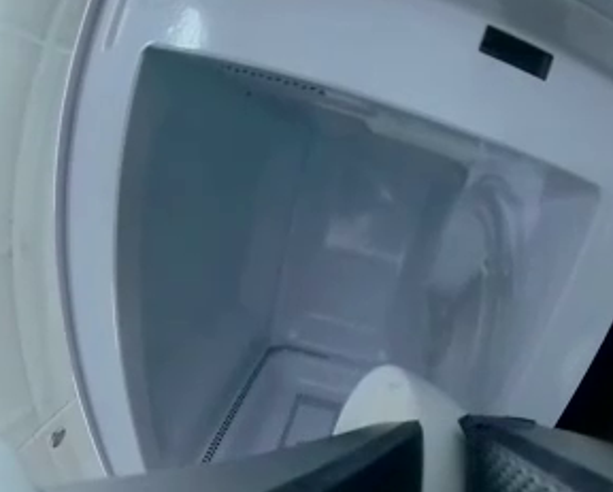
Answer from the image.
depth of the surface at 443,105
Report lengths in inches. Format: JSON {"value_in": 3.5}
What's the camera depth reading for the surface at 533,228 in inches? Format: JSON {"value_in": 4.7}
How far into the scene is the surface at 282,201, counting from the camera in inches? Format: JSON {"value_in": 13.4}
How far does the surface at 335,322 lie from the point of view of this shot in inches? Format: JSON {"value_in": 17.0}
